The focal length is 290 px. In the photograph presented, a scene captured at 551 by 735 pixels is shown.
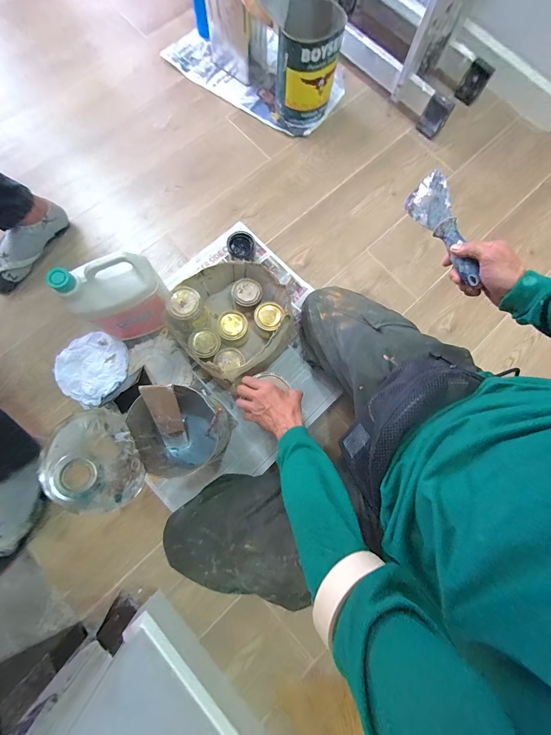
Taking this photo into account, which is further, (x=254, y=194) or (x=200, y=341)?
(x=254, y=194)

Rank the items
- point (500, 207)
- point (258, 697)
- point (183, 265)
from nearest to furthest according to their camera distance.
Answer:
point (258, 697) < point (183, 265) < point (500, 207)

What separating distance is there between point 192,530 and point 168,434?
234 mm

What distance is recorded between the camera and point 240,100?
91.0cm

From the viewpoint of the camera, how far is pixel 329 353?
615mm

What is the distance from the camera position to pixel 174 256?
0.823 meters

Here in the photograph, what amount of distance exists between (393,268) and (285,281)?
1.019 ft

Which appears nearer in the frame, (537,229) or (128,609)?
(128,609)

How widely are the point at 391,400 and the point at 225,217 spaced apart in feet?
2.347

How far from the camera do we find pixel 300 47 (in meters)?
0.724

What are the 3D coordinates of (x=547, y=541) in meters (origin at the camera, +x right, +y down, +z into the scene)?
(0.203, 0.129, 0.215)

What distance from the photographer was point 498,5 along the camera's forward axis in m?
0.860

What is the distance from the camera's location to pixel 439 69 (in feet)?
3.121

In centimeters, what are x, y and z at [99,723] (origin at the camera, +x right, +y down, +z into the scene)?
(-26.2, 53.0, 42.9)

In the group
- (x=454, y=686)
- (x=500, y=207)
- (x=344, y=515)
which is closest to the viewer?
(x=454, y=686)

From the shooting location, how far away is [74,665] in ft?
1.511

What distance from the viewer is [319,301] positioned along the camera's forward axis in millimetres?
653

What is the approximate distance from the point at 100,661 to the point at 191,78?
1498 millimetres

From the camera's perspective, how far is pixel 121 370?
27.65 inches

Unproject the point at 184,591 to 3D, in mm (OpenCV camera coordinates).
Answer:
(-202, 497, 641)

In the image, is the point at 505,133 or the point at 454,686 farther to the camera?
the point at 505,133

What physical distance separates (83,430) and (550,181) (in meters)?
1.408

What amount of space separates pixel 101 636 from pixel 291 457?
0.501 m
